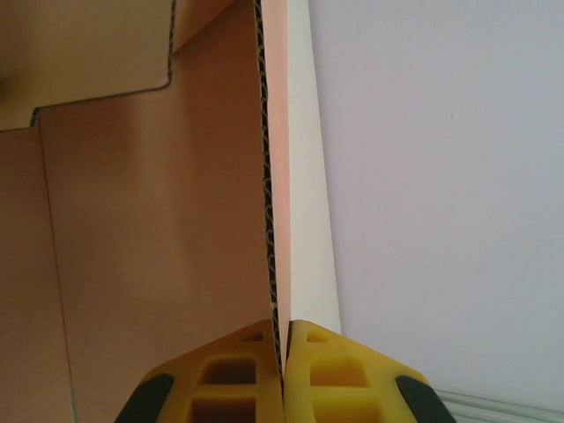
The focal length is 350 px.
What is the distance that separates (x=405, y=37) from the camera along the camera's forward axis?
16.83 inches

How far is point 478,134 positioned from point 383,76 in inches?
5.70

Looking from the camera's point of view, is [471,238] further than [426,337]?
No

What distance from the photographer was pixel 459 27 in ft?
1.319

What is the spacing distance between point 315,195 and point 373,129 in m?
0.126

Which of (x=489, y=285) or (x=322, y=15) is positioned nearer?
(x=322, y=15)

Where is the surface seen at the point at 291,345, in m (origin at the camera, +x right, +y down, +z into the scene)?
(0.002, 0.030, 0.075)

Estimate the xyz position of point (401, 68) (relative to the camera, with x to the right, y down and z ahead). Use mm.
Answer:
(153, -185, 444)

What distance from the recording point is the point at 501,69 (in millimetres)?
403

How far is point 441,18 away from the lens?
1.330 feet

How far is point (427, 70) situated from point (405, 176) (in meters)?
0.144

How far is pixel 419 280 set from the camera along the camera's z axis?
563 mm

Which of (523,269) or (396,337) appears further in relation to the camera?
(396,337)

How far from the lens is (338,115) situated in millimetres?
500

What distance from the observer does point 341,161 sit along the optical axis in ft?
1.728

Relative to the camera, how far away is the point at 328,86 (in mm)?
488

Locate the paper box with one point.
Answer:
[150,220]

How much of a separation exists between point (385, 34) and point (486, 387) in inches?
23.92
